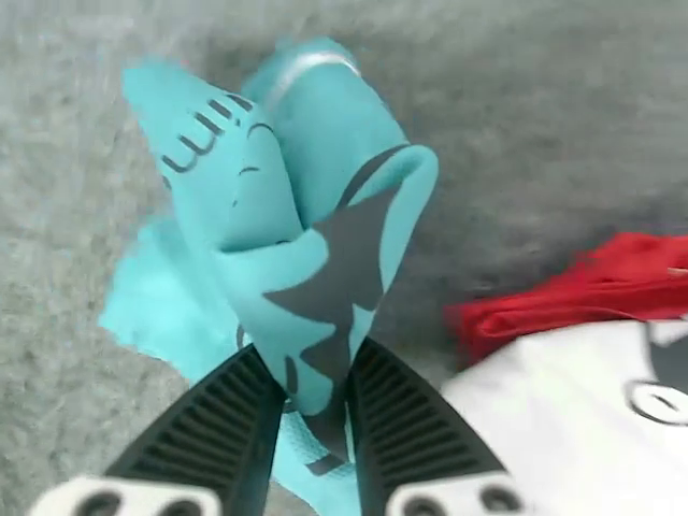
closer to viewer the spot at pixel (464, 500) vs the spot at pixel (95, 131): the spot at pixel (464, 500)
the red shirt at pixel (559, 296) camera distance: 21.6 centimeters
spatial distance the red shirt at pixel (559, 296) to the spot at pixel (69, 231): 23.8 centimeters
